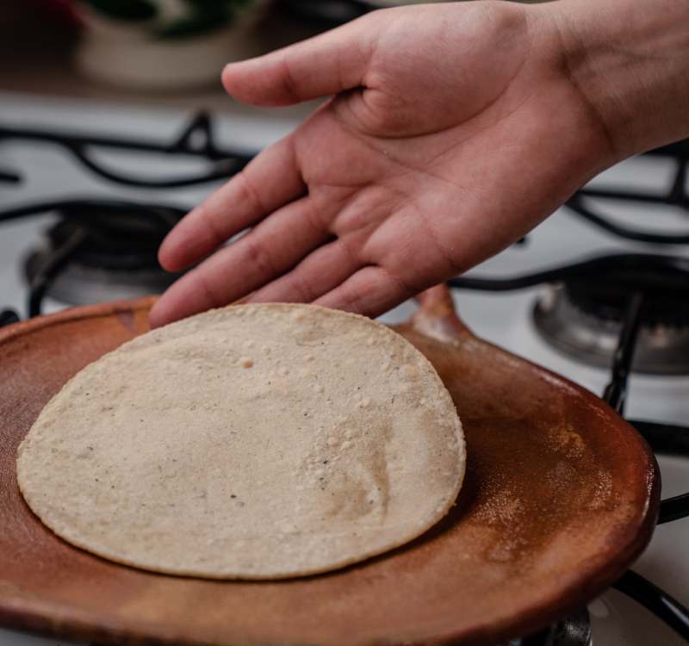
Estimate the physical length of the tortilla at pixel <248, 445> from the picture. ~15.0 cm
